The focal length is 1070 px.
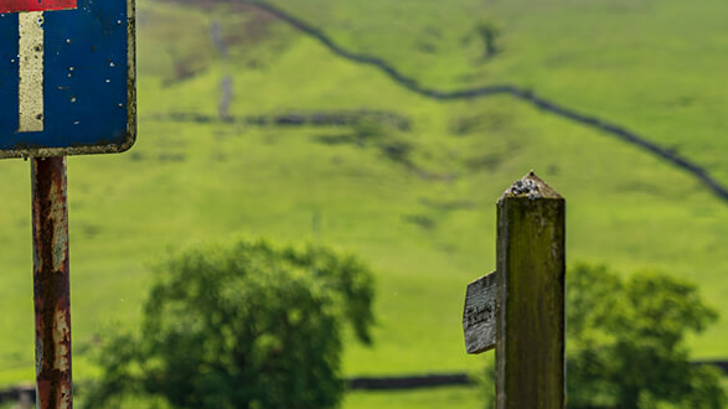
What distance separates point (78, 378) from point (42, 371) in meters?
46.9

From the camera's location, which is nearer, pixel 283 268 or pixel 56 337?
pixel 56 337

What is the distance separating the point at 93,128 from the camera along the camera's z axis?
4667mm

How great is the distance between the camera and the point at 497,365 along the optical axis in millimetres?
4119

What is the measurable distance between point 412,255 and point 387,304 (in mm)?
11172

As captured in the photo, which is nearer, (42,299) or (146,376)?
(42,299)

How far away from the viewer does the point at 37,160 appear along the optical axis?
15.8 feet

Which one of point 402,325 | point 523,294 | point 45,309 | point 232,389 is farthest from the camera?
point 402,325

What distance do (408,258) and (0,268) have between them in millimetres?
30006

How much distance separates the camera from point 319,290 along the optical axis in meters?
41.9

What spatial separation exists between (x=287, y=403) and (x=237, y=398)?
1.88m

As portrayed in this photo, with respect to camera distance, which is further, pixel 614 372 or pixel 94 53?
pixel 614 372

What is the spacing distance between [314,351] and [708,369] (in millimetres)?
15609

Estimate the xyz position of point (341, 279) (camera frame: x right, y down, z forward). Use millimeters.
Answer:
(-971, 3219, 46039)

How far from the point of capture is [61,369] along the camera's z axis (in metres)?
4.87

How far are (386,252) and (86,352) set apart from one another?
3311 centimetres

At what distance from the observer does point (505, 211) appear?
4.09 m

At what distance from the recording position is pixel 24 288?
237 feet

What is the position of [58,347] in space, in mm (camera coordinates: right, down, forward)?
(-1406, 662, 4863)

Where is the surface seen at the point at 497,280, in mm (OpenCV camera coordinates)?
(507, 290, 4124)

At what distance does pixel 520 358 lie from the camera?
13.4ft

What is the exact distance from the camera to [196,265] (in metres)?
42.3

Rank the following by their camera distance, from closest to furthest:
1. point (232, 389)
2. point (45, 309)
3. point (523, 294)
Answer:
1. point (523, 294)
2. point (45, 309)
3. point (232, 389)
